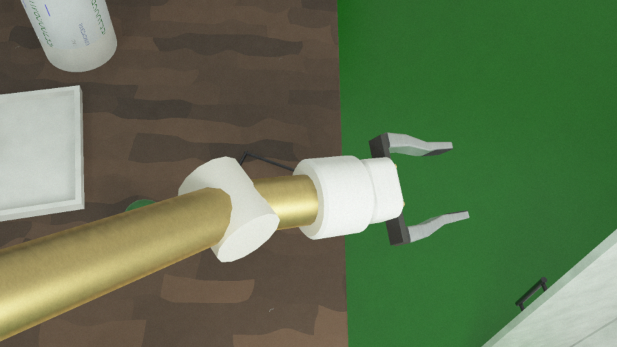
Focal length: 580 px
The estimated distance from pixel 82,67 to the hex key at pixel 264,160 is 260 millimetres.
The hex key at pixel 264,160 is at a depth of 669 millimetres.
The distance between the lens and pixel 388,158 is 521 millimetres.
